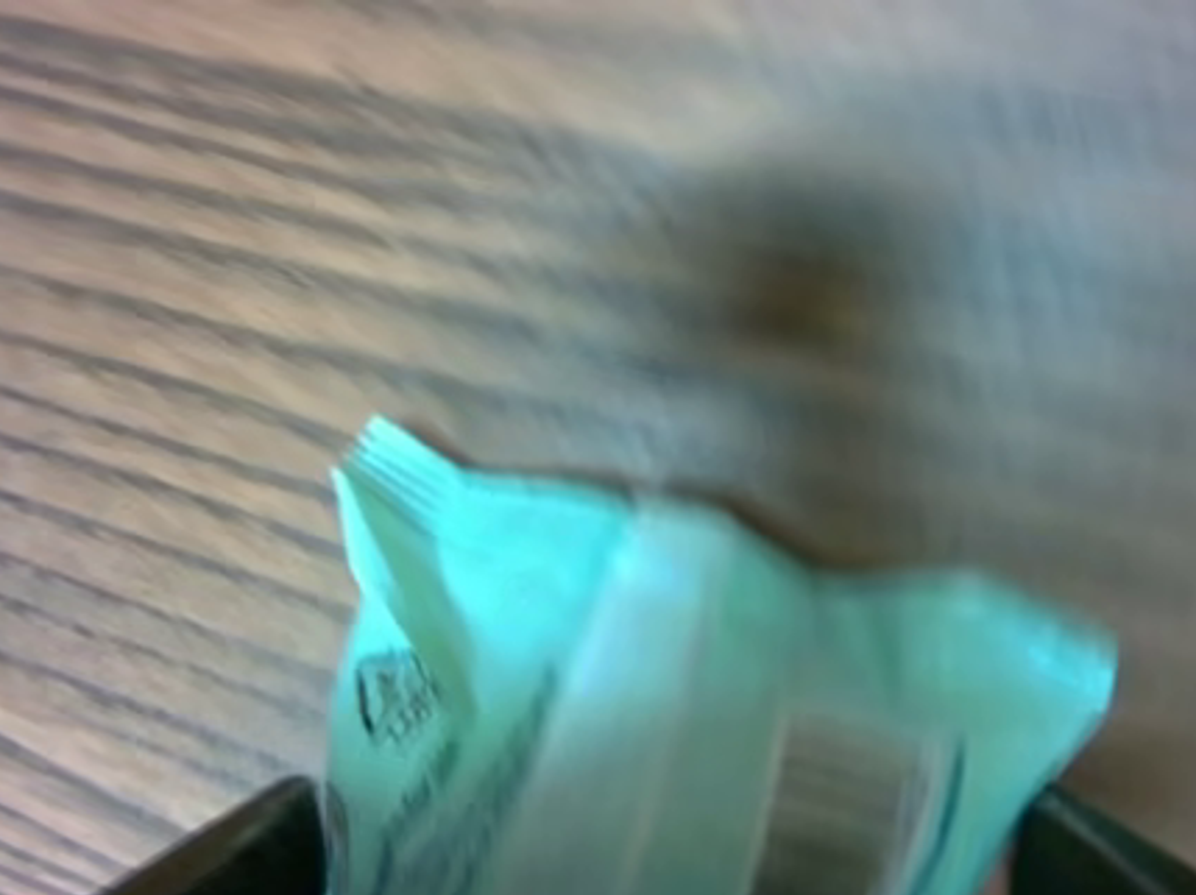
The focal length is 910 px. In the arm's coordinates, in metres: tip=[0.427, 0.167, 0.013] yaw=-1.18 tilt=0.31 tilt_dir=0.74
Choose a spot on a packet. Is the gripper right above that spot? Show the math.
Packet: pixel (692, 756)
Spot straight below the gripper: (672, 784)
Offset right in the image ~ 0.002 m
Offset up in the image ~ 0.003 m
Image right, in the arm's axes = (cos(yaw), sin(yaw)) = (cos(-1.18), sin(-1.18)) = (0.381, -0.925)
Image up, in the arm's axes = (-sin(yaw), cos(yaw)) = (0.925, 0.381)
Move = offset right * image right + offset up * image up = 0.002 * (0.381, -0.925) + 0.003 * (0.925, 0.381) = (0.004, -0.001) m
Target = tip + move = (0.427, 0.167) + (0.004, -0.001) = (0.431, 0.166) m
Distance to move = sqrt(0.004**2 + (-0.001)**2) = 0.004 m
Lined up (within 0.02 m)? 0.004 < 0.02, so yes
